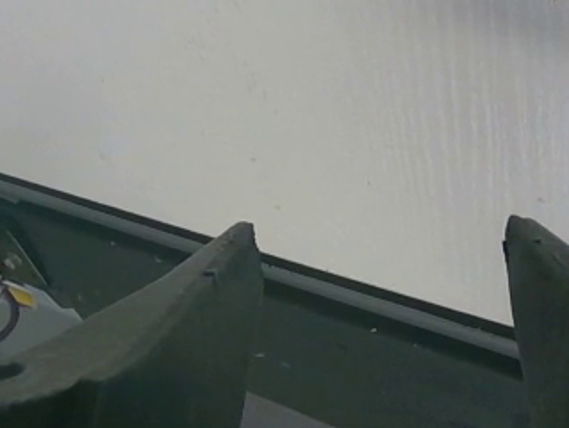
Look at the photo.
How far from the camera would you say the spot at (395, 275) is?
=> ~32.6 cm
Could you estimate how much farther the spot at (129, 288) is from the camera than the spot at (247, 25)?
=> ~23.9 cm
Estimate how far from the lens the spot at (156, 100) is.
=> ~33.0 cm
